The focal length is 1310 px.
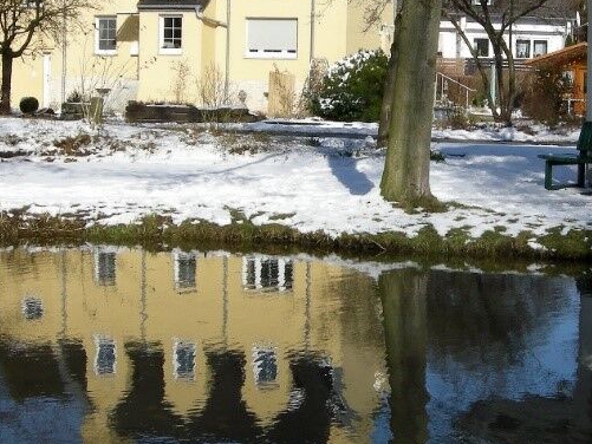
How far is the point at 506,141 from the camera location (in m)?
31.4

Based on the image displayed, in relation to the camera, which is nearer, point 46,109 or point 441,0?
point 441,0

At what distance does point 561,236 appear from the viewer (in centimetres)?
1599

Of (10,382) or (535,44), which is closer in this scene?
(10,382)

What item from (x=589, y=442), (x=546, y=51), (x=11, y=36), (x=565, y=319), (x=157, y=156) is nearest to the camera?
(x=589, y=442)

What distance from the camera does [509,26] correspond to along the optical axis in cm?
4046

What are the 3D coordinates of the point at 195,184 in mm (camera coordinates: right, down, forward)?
(-1523, -564, 19849)

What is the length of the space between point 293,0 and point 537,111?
416 inches

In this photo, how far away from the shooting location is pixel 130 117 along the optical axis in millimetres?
36642

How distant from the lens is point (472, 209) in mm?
17365

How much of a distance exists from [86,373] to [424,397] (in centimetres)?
263

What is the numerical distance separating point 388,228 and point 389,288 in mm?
2751

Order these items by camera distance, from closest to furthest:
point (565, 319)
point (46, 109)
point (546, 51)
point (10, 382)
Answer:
1. point (10, 382)
2. point (565, 319)
3. point (46, 109)
4. point (546, 51)

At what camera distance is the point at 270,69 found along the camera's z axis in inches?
1876

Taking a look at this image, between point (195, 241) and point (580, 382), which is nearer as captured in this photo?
point (580, 382)

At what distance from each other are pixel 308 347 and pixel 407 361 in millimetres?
970

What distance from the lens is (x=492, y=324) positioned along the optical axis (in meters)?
12.0

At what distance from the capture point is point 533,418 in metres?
8.90

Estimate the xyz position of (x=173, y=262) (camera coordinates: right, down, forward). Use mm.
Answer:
(-1489, 495, 15840)

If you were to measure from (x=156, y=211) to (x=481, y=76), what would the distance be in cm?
3443

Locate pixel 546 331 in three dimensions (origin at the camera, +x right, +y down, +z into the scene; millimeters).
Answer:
(2252, 982, 11714)

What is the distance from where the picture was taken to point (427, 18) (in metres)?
16.5

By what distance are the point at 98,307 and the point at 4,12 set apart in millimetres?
21938
